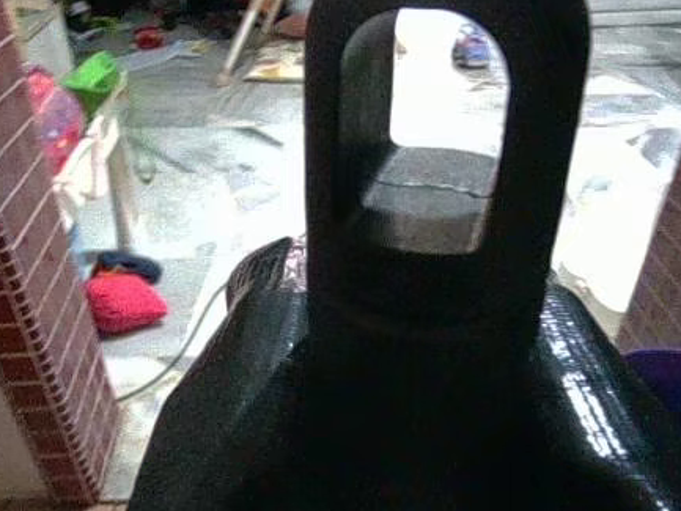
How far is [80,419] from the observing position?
3.033ft

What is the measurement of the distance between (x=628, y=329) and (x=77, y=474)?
0.912m

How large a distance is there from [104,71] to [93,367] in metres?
0.559

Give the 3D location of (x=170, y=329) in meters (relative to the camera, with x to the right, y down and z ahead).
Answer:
(-0.340, 0.148, 1.281)

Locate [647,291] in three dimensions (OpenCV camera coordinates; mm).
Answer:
(492, 58, 1036)

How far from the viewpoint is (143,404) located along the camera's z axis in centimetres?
112.8

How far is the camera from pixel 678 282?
95.3 centimetres

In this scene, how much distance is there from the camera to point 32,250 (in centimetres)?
78.0

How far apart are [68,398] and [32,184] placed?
11.91 inches

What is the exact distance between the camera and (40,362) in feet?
2.688

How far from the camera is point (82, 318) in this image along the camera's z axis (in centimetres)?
94.7

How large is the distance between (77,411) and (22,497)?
0.200 metres

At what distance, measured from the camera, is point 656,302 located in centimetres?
101.2

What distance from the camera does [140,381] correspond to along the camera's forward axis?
1.171 metres

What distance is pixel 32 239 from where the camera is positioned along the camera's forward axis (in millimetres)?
780

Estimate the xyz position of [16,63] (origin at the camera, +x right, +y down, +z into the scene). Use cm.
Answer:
(-38.4, -22.7, 74.0)
